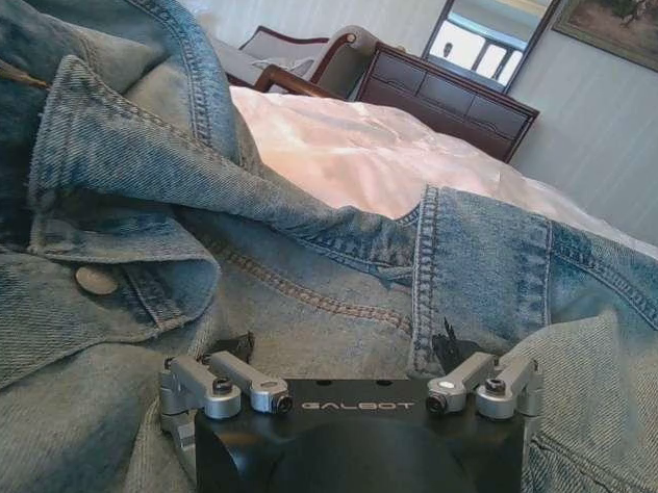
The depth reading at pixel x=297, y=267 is 10 inches.
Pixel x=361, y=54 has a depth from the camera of 112 inches.
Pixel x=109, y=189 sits 8 inches from the camera.
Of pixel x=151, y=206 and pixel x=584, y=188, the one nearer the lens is pixel x=151, y=206.
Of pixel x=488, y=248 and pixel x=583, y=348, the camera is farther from pixel x=488, y=248.
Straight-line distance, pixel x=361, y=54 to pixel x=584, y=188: 75 inches.
